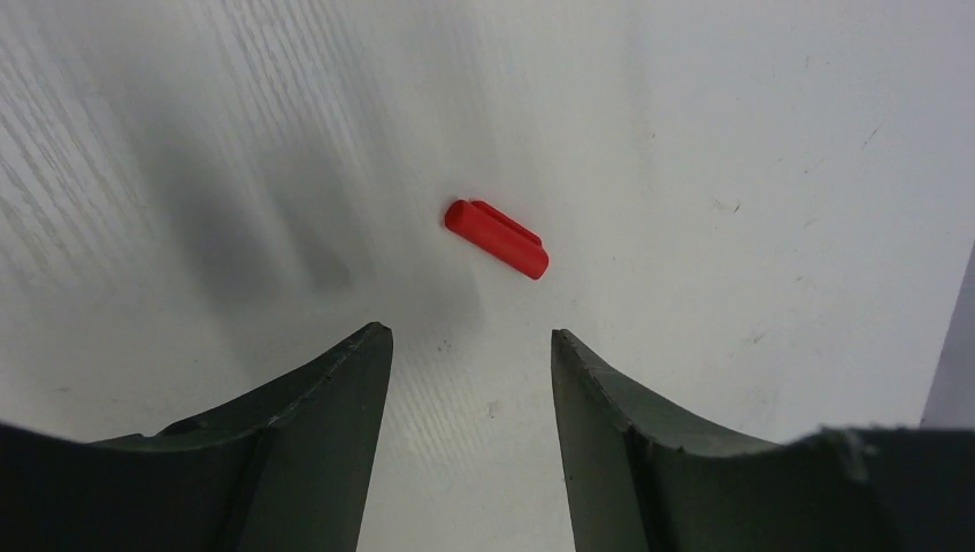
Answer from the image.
How far past the fingertips, in the pointing direction, is the red marker cap?
3.8 centimetres.
